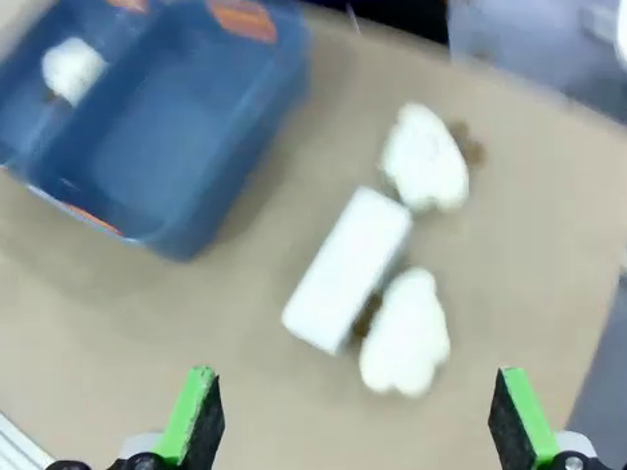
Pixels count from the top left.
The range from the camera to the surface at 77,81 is 52 cm.
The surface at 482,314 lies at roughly 42 cm from the camera.
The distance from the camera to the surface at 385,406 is 40 cm.
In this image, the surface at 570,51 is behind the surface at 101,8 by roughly 91 cm.
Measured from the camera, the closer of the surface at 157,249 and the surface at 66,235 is the surface at 157,249.
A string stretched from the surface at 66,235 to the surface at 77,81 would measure 18 cm.
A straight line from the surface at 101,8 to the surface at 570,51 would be 156 cm long.
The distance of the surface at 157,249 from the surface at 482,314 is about 29 cm.
